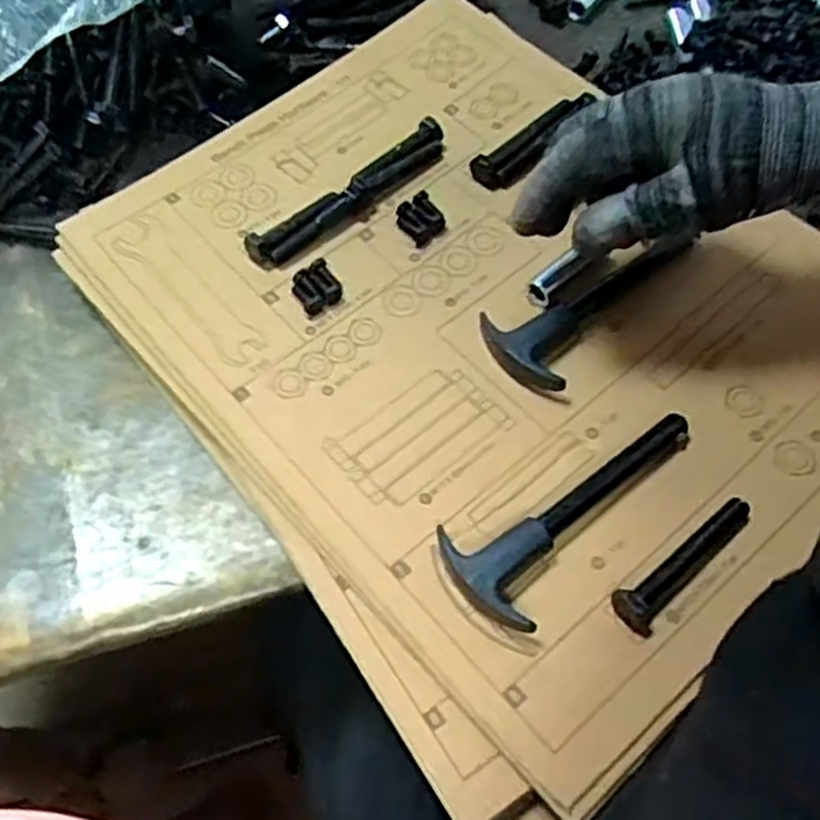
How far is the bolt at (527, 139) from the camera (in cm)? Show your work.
Edges: (472, 178), (594, 98)
Physical size across the line of sight ≈ 8.3 cm
Apparent size = √((594 - 472)² + (178 - 98)²) = 146 px
Focal length ≈ 820 px
Depth = focal length × physical size / apparent size = 820 × 8.3 / 146 = 46.6 cm
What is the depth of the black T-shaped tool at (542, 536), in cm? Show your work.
Edges: (440, 560), (688, 440)
Physical size across the line of sight ≈ 12.0 cm
Apparent size = √((688 - 440)² + (560 - 440)²) = 276 px
Depth = focal length × physical size / apparent size = 820 × 12.0 / 276 = 35.7 cm
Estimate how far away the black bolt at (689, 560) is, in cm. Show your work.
Edges: (739, 498), (626, 627)
Physical size across the line of sight ≈ 7.2 cm
Apparent size = √((739 - 626)² + (627 - 498)²) = 171 px
Depth = focal length × physical size / apparent size = 820 × 7.2 / 171 = 34.5 cm
